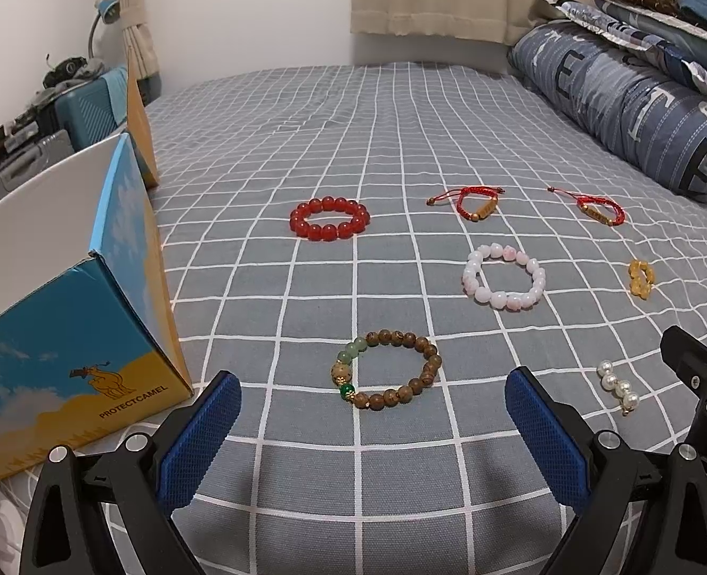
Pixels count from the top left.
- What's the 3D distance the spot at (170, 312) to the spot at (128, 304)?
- about 10.9 centimeters
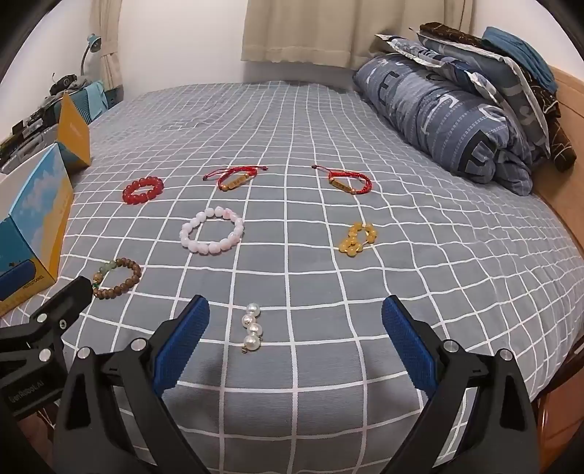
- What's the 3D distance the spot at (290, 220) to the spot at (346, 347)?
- about 15.9 centimeters
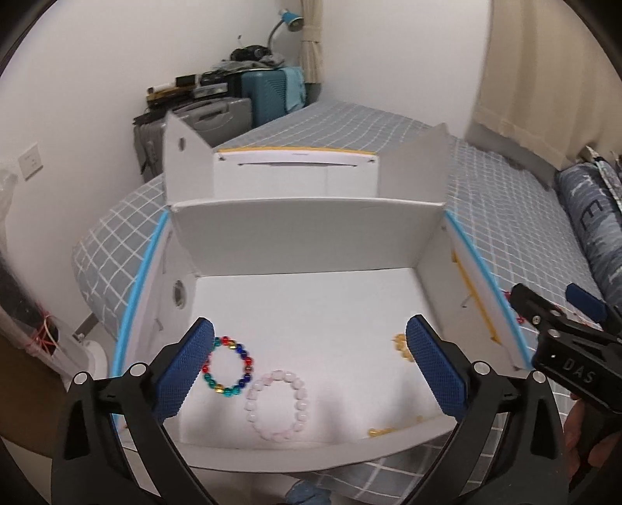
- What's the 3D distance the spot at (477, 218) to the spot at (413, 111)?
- about 79.9 centimeters
